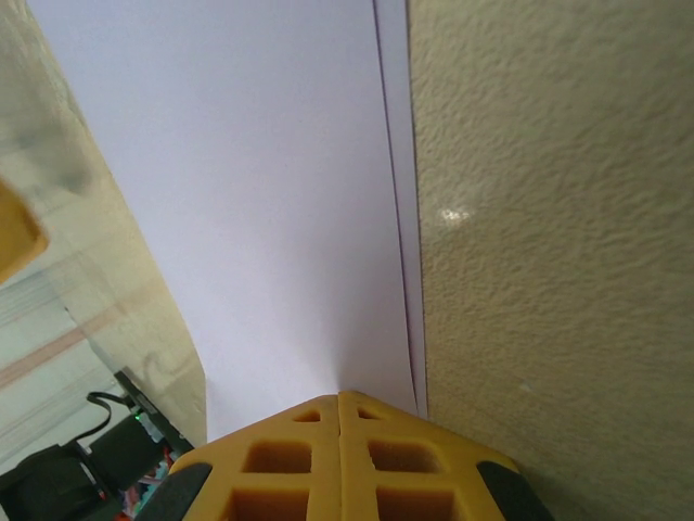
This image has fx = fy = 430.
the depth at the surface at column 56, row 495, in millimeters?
Estimated at 388 millimeters.
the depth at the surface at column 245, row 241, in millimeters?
Estimated at 86 millimeters.
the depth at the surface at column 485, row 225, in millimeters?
Estimated at 44 millimeters.
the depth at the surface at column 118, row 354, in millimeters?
Estimated at 439 millimeters.
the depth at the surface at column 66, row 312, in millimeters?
Estimated at 672 millimeters.
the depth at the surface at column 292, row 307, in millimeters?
Estimated at 86 millimeters.
